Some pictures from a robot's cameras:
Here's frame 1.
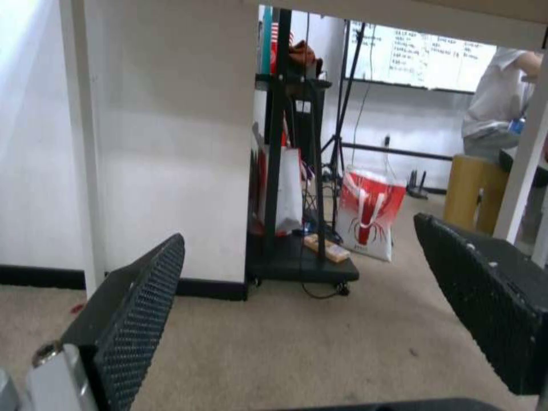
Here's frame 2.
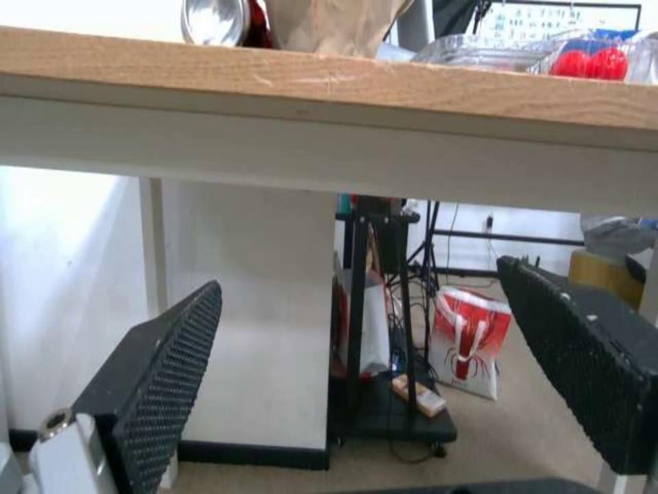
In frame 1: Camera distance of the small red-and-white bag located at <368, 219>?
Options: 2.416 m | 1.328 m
1.328 m

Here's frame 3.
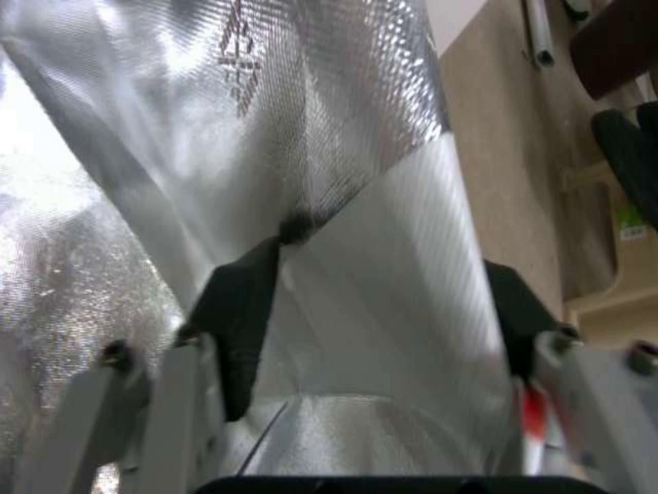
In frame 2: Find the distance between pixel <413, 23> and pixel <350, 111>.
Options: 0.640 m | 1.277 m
1.277 m

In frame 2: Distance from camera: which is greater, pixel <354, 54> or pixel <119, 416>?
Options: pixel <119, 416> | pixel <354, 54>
pixel <354, 54>

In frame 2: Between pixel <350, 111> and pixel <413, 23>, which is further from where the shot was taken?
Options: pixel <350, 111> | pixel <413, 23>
pixel <413, 23>

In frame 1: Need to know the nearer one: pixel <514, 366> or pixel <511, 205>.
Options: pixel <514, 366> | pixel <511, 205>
pixel <514, 366>

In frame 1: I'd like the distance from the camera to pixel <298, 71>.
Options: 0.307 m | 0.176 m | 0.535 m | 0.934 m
0.934 m

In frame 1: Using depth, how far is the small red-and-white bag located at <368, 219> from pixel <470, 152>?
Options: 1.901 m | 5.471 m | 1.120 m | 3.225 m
1.120 m

